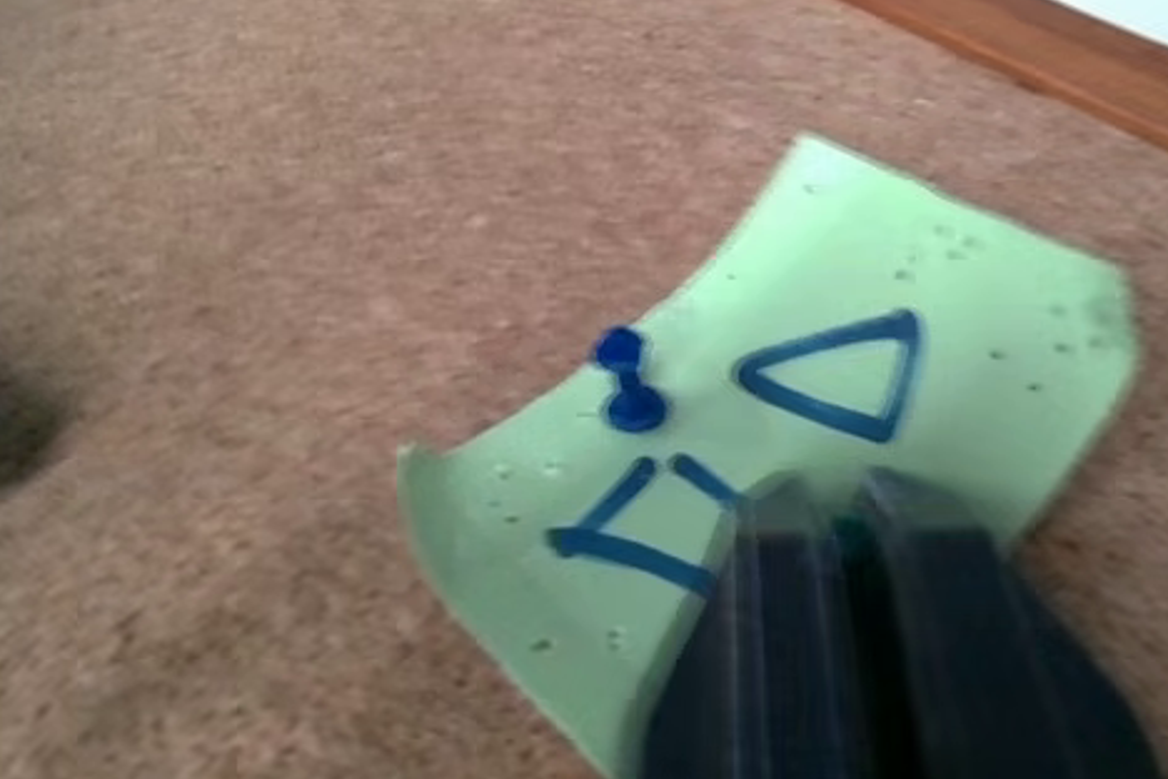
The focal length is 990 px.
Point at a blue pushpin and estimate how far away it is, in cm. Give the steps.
Pixel: (630, 380)
Opposite edges: (610, 331), (643, 431)
Size in pixels = √((643 - 610)² + (431 - 331)²) = 105 px
Real size ≈ 1.2 cm
Depth = focal length · real size / size in pixels = 990 · 1.2 / 105 = 11.3 cm
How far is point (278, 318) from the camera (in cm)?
12.8
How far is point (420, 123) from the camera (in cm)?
15.0
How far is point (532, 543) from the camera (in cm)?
10.5
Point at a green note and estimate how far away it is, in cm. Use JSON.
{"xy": [792, 445], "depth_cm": 11.0}
